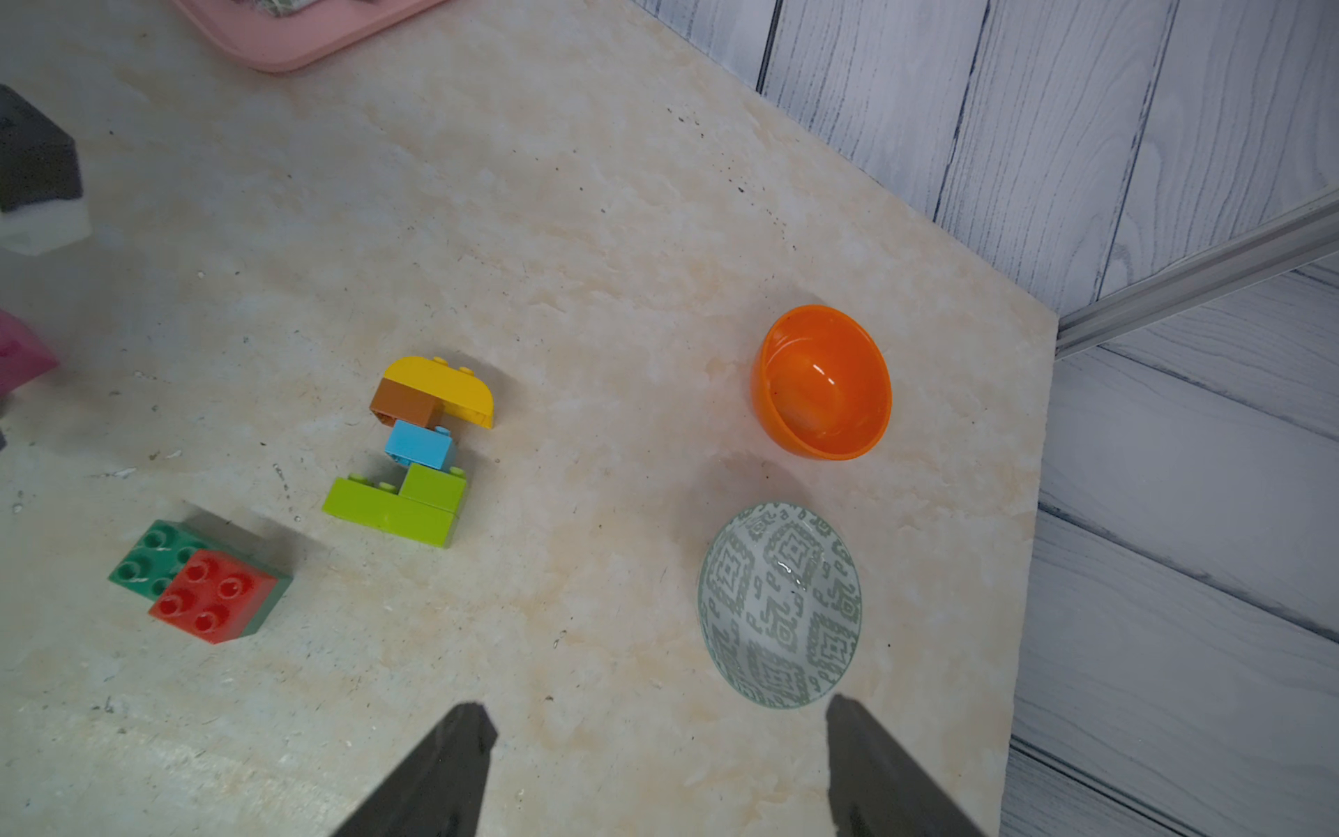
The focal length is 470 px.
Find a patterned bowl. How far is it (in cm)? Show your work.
Location: (778, 585)
Endpoints: (698, 605), (860, 605)
Span in the image = 860 − 698 = 162 px
Physical span ≈ 10.5 cm
Depth = focal length × physical span / span in the image = 470 × 10.5 / 162 = 30.5 cm
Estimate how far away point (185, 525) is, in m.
0.255
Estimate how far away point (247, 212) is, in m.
0.295
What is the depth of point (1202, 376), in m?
0.429
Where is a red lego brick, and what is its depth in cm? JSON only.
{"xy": [216, 594], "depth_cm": 22.6}
